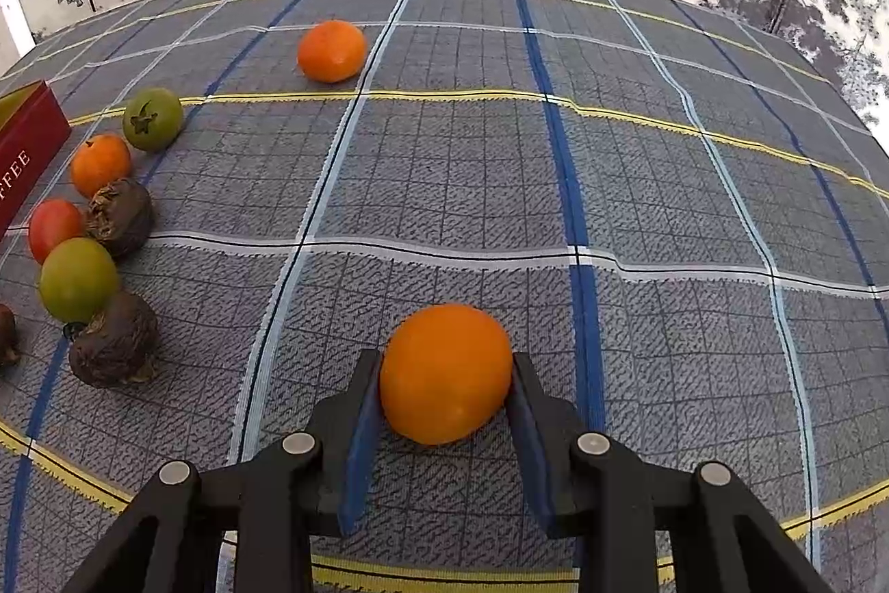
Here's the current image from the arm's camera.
If the orange fruit @ (444, 380) were pushed straight away from the dark wrinkled fruit @ (113, 349), which way would it move from the camera's view, left or right?
A: left B: right
B
Which way does the orange fruit @ (444, 380) slide in the picture if it's pulled toward the dark wrinkled fruit @ (113, 349), left or right?
A: right B: left
B
